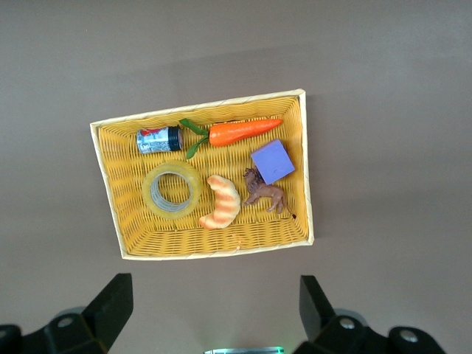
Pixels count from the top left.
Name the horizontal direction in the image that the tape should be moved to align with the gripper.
Right.
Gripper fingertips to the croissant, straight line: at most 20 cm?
No.
